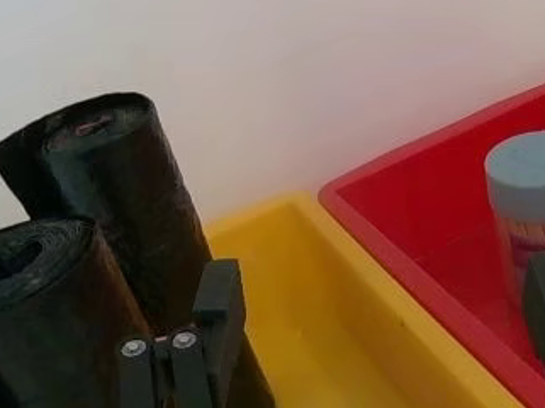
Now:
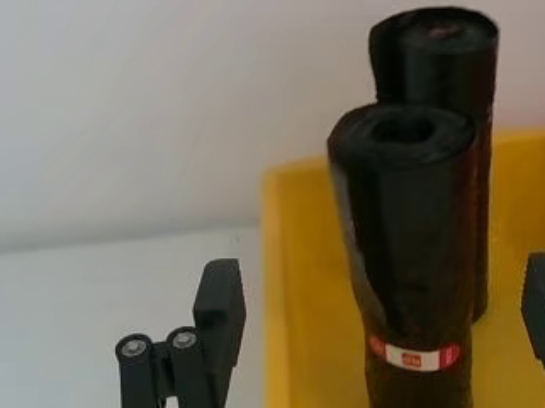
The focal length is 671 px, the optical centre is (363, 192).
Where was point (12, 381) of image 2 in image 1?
out of view
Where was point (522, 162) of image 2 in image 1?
[274, 235]
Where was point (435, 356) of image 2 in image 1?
out of view
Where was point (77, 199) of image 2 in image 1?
out of view
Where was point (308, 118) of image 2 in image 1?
hidden
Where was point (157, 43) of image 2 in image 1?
out of view
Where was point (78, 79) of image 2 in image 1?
out of view
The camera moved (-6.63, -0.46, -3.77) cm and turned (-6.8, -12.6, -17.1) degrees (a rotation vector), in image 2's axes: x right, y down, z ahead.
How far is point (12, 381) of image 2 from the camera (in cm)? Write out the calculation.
Match in image 1: out of view, so can't triangulate
Depth by eye ≈ 35.1 cm
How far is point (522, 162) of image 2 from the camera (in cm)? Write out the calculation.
Match in image 1: (274, 235)
Lens distortion: small
Corrected for the turn = (274, 235) rotated by (6.8, 12.6, 17.1) degrees = (423, 150)
Shift in x = 423 − 522 = -99 px
Pixels from centre = 423 − 363 = 60 px
Depth = (focal length × move right − pixels from centre × move ahead) / shift = (671 × (-6.63) − 60 × (-3.77)) / (-99) = (-4448.73 − (-226.2)) / (-99) = -4222.53 / (-99) = 42.7 cm
